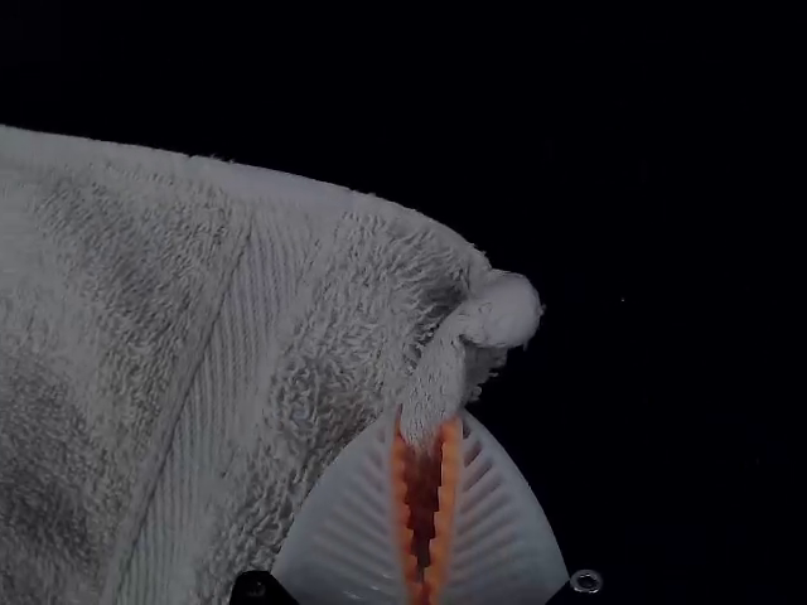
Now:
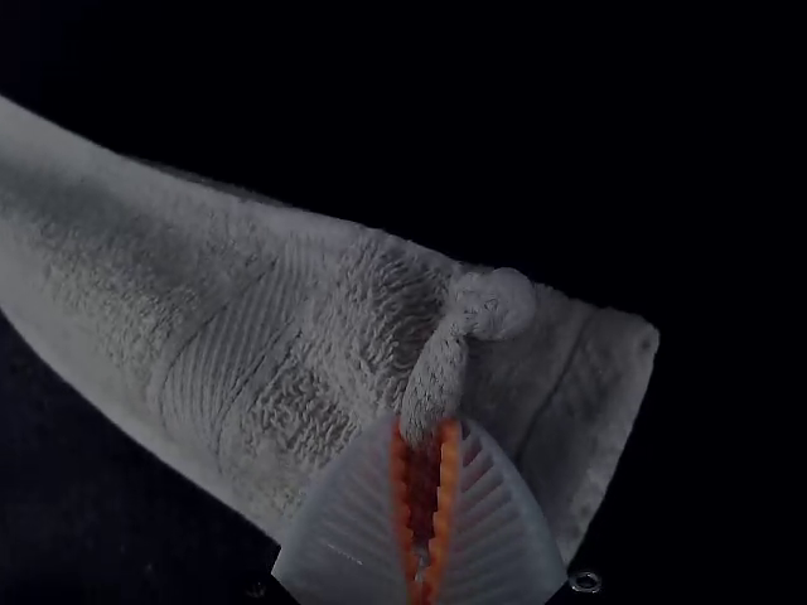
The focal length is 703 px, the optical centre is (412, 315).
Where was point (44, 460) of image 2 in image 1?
out of view
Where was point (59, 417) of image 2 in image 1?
out of view
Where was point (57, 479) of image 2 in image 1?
out of view
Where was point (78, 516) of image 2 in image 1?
out of view
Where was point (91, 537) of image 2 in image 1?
out of view
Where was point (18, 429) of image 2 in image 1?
out of view
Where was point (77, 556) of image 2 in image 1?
out of view
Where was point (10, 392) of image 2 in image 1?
out of view
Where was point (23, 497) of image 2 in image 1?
out of view
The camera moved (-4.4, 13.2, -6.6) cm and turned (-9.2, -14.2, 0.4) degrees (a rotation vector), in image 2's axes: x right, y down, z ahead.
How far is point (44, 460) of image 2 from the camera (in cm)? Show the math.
In image 1: out of view, so can't triangulate
Depth by eye ≈ 29.5 cm
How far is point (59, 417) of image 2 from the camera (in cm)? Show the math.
In image 1: out of view, so can't triangulate
Depth by eye ≈ 29.2 cm
